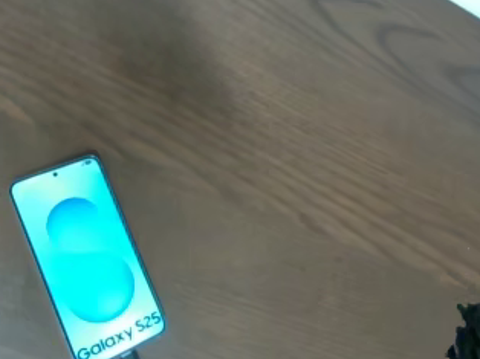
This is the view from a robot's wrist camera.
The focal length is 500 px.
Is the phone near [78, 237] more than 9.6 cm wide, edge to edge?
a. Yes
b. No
b.
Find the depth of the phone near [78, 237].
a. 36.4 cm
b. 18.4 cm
a.
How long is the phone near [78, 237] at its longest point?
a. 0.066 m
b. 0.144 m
b.
